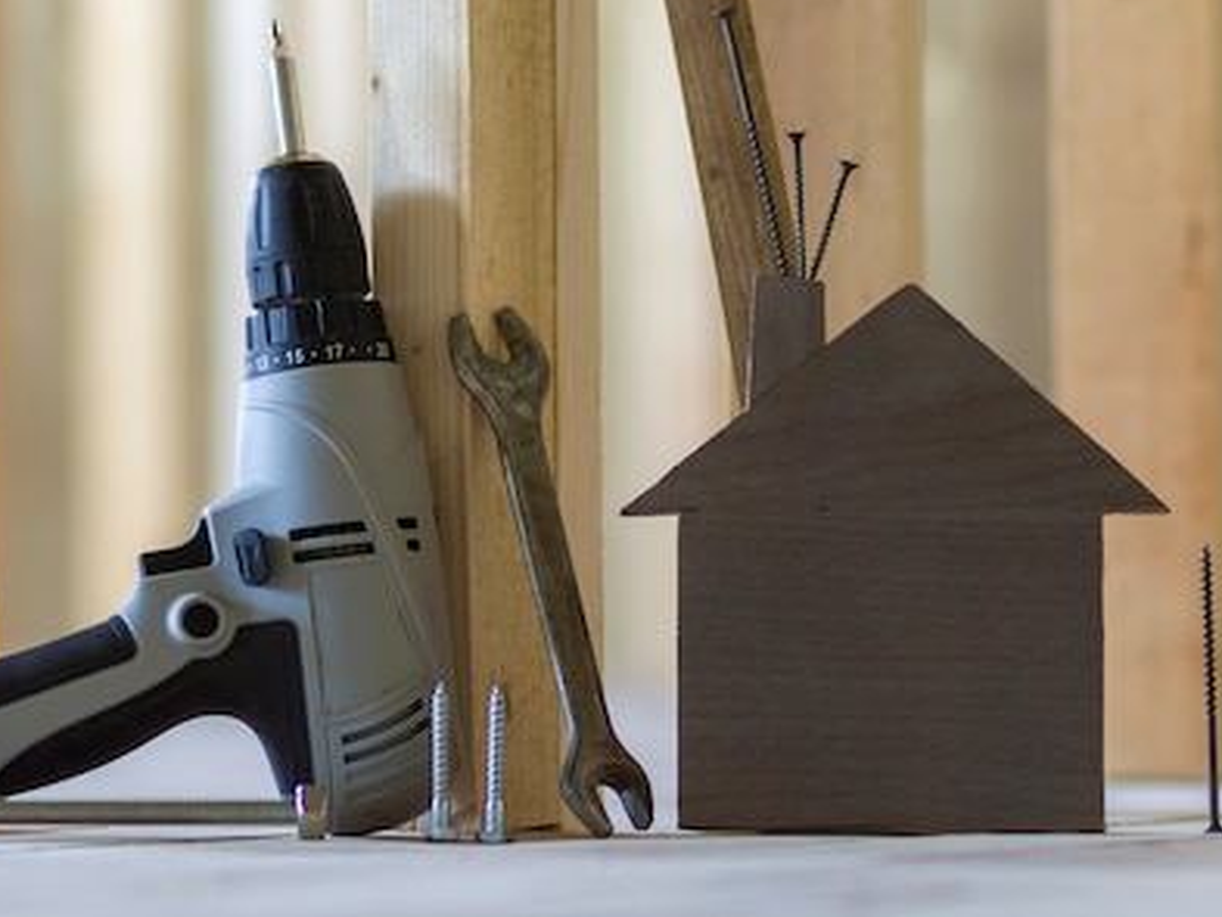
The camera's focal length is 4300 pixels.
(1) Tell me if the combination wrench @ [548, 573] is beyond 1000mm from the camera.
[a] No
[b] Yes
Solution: b
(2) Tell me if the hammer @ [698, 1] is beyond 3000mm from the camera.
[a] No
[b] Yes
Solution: a
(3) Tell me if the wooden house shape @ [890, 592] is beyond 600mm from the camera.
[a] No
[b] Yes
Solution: b
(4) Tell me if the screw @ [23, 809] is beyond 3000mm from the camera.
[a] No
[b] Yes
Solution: a
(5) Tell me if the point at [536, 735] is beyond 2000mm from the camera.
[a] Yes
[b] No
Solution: b
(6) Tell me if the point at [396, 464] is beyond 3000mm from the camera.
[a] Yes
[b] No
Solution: b
